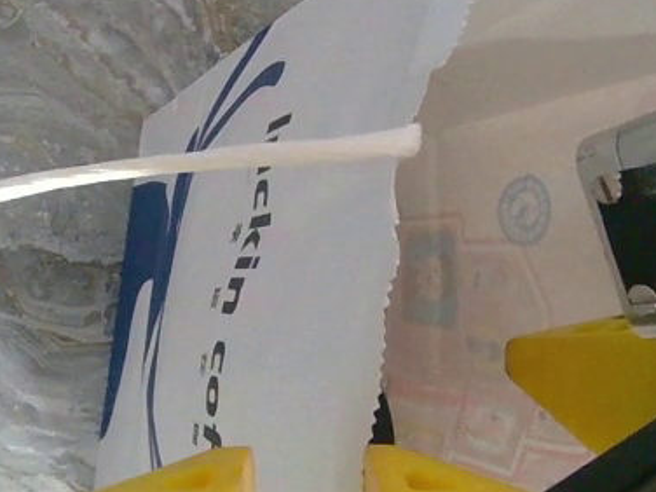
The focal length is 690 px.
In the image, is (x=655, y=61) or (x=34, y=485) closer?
(x=655, y=61)

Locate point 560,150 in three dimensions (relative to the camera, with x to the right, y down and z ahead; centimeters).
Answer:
(8.9, -3.7, 26.6)

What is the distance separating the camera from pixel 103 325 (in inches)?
14.12

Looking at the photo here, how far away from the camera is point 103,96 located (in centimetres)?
36.2

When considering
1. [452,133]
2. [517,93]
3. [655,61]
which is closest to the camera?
[655,61]

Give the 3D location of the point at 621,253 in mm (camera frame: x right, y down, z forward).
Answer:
(52, 1, 124)

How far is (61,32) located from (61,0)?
0.017m

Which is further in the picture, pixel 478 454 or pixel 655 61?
pixel 478 454

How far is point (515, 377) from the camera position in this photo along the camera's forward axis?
24.0 cm

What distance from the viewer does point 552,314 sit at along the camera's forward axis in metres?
0.265

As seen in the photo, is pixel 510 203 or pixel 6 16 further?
pixel 6 16

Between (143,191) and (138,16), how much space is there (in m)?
0.104

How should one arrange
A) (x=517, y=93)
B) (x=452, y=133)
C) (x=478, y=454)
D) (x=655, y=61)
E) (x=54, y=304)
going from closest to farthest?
(x=655, y=61) → (x=517, y=93) → (x=478, y=454) → (x=452, y=133) → (x=54, y=304)

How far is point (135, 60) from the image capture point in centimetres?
37.2

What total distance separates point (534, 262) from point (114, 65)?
0.242 metres

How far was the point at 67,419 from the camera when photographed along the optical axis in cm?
34.7

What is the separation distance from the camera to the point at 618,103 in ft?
0.800

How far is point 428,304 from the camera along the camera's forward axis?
0.332 metres

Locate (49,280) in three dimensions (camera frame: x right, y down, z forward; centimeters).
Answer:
(-14.3, 1.7, 34.5)

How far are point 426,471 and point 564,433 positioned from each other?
0.194 metres

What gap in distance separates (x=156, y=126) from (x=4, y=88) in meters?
0.080

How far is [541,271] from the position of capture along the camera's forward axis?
10.64 inches

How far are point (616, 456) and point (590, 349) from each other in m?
0.086
